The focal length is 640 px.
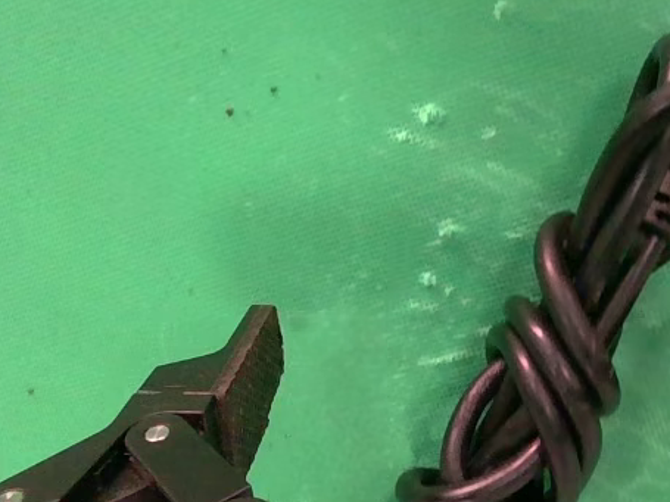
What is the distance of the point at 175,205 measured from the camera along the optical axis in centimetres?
19.4

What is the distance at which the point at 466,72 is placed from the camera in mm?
169

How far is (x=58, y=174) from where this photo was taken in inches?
7.90

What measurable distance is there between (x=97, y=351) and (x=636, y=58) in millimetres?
177

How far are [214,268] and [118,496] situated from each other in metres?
0.097

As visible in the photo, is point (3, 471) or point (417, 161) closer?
point (417, 161)

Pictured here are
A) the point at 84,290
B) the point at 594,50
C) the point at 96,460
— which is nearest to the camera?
the point at 96,460

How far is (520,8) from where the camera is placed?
0.532 ft

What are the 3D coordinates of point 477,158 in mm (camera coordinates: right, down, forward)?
(39, -25, 172)

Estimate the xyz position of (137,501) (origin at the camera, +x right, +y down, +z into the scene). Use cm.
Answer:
(-3.1, 4.0, 10.5)

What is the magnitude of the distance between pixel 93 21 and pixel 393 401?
134mm

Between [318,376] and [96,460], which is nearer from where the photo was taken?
[96,460]

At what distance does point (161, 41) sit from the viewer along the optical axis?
0.611 feet

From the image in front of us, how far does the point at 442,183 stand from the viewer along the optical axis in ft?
0.575

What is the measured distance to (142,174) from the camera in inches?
7.68

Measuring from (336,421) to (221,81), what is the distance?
0.103 meters

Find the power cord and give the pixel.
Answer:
[589, 317]

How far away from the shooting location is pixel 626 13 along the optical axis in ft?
0.513
